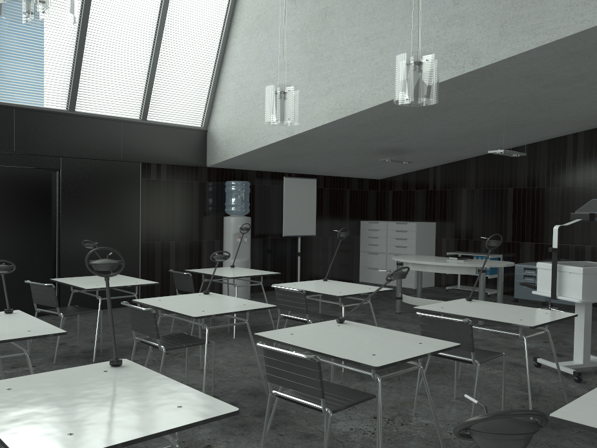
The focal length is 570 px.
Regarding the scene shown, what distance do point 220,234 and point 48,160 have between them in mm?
2725

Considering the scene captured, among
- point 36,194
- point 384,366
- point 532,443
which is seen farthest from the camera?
point 36,194

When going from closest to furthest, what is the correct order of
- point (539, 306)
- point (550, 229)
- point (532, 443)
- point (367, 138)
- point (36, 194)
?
1. point (532, 443)
2. point (36, 194)
3. point (367, 138)
4. point (539, 306)
5. point (550, 229)

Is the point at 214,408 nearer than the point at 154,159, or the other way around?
the point at 214,408

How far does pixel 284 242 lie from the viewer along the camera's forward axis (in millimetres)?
9680

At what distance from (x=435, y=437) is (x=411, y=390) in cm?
89

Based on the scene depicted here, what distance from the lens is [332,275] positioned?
10495mm

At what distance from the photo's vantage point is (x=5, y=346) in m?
5.55

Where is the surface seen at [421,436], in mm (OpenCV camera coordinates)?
(748, 1288, 3475)

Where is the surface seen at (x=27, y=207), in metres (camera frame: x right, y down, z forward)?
(-3.23, -0.20, 6.84)

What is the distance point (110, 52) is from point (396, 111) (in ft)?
12.2

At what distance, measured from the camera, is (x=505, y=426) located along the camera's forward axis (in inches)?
35.8

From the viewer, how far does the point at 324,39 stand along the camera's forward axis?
6.82 meters

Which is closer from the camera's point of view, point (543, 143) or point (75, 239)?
point (75, 239)

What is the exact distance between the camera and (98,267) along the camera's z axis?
222cm

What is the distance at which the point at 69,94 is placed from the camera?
7183mm

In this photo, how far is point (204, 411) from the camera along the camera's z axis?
6.52ft

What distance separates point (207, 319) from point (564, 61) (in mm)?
4802

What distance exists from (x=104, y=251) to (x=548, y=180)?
6.64 meters

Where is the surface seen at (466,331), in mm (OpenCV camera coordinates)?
(1041, 666, 3553)

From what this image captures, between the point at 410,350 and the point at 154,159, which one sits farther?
the point at 154,159

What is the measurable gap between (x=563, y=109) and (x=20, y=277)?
271 inches

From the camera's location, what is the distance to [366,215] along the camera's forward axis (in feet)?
36.3
